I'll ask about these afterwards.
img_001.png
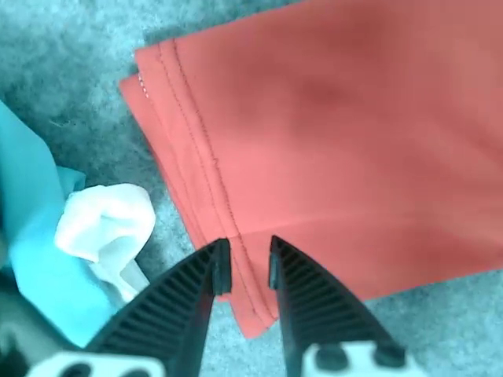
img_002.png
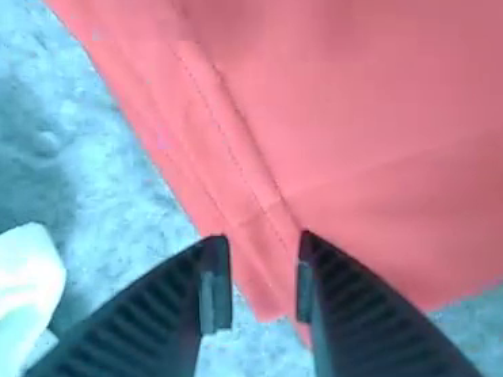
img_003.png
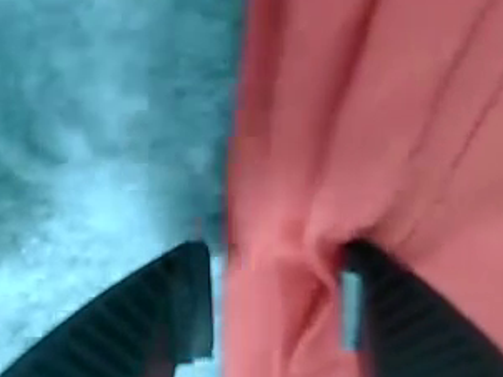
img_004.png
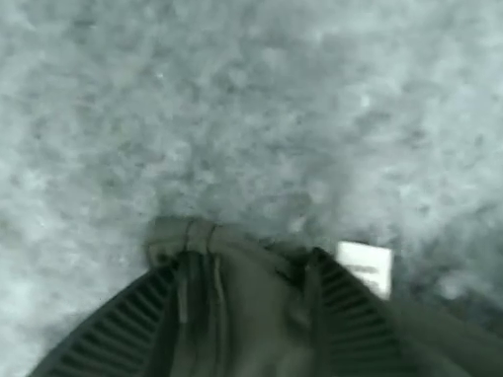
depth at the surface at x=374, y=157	0.12 m
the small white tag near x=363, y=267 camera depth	0.13 m
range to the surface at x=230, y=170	0.12 m
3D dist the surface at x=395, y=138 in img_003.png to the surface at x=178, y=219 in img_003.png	0.04 m
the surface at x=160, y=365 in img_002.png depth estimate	0.10 m
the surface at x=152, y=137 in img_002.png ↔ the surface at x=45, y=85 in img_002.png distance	0.03 m
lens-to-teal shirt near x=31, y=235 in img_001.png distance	0.13 m
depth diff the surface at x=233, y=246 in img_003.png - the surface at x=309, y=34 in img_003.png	0.02 m
